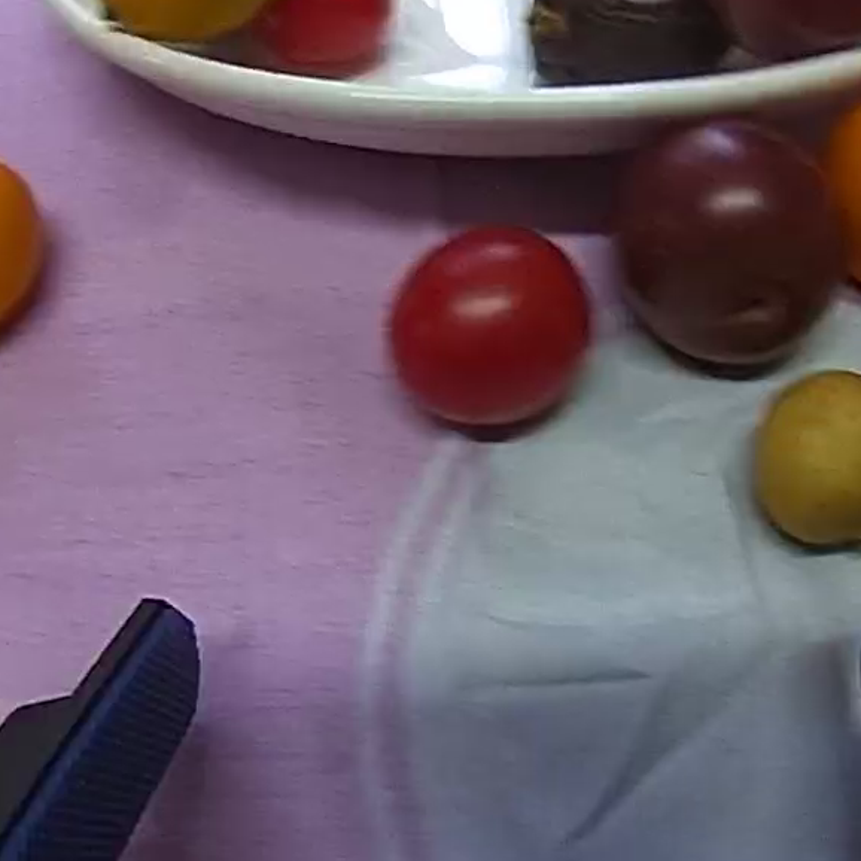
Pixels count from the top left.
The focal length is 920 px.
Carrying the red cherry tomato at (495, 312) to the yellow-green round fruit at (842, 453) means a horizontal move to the right in the frame.
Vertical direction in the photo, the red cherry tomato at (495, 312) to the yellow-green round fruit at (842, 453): down.
